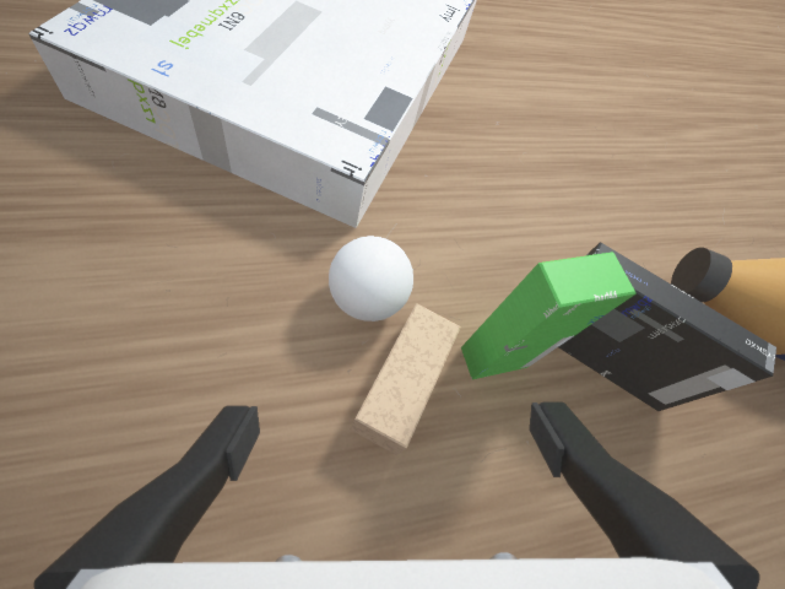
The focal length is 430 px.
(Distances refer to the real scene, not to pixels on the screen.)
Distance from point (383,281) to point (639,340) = 12.6 cm
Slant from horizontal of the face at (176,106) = 89°
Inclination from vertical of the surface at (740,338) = 90°
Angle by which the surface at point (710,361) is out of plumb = 0°
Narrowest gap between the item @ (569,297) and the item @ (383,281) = 3.7 cm
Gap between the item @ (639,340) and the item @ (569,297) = 1.0 cm
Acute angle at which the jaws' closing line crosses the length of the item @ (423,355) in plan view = 63°
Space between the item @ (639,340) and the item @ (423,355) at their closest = 4.8 cm
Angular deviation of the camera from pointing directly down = 30°
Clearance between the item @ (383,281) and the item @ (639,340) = 7.0 cm
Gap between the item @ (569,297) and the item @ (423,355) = 0.7 cm
